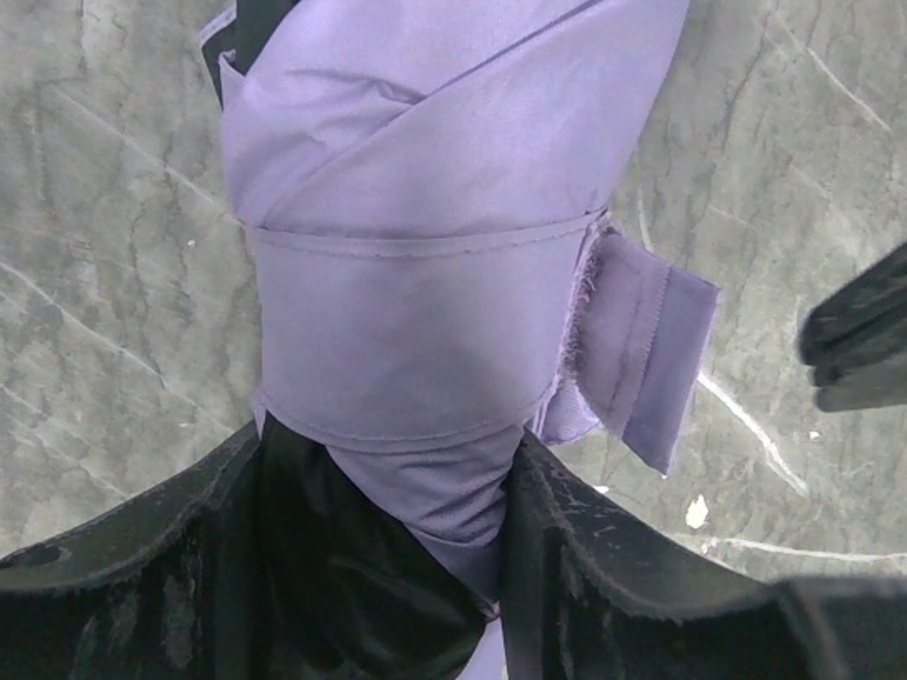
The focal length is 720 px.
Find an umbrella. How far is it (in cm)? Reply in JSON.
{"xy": [435, 67], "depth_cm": 8.6}
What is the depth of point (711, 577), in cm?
6.9
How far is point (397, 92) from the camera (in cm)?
8.7
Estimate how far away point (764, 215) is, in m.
0.17
